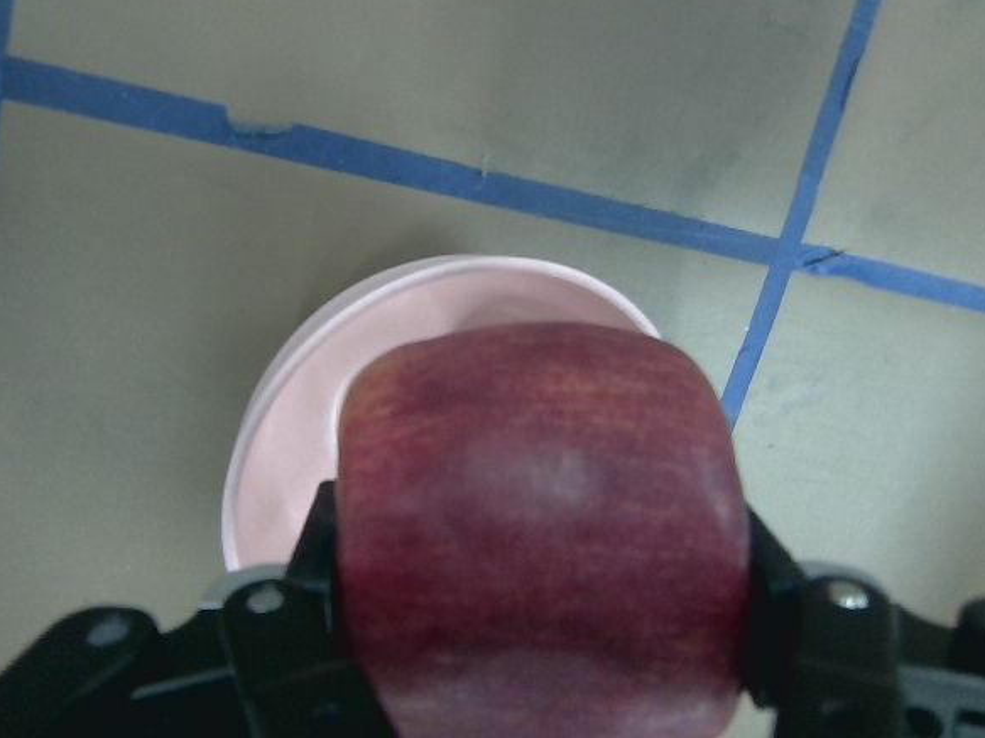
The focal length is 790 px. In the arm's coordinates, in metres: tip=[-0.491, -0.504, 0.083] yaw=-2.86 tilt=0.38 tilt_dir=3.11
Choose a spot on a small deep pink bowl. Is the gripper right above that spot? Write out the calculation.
Small deep pink bowl: pixel (433, 298)
Spot straight below the gripper: (525, 521)
Offset right in the picture ≈ -0.002 m
Offset up in the picture ≈ 0.034 m
Picture right, in the arm's axes = (cos(yaw), sin(yaw)) = (cos(-2.86), sin(-2.86)) = (-0.961, -0.278)
Picture up, in the arm's axes = (-sin(yaw), cos(yaw)) = (0.278, -0.961)
Move = offset right · picture right + offset up · picture up = -0.002 · (-0.961, -0.278) + 0.034 · (0.278, -0.961) = (0.011, -0.032) m
New position = tip + move = (-0.491, -0.504) + (0.011, -0.032) = (-0.480, -0.536) m
Length of the move = √(0.011² + (-0.032)²) = 0.034 m
Lined up (within 0.02 m)? 0.034 ≥ 0.02, so no
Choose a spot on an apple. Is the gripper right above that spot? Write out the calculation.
Apple: pixel (543, 514)
Spot straight below the gripper: (525, 521)
Offset right in the picture ≈ -0.010 m (measured parallel to the ground, though from here the point appears right of the landing spot)
Offset up in the picture ≈ 0.023 m
Picture right, in the arm's axes = (cos(yaw), sin(yaw)) = (cos(-2.86), sin(-2.86)) = (-0.961, -0.278)
Picture up, in the arm's axes = (-sin(yaw), cos(yaw)) = (0.278, -0.961)
Move = offset right · picture right + offset up · picture up = -0.010 · (-0.961, -0.278) + 0.023 · (0.278, -0.961) = (0.016, -0.019) m
New position = tip + move = (-0.491, -0.504) + (0.016, -0.019) = (-0.475, -0.523) m
Length of the move = √(0.016² + (-0.019)²) = 0.025 m
Lined up (within 0.02 m)? 0.025 ≥ 0.02, so no
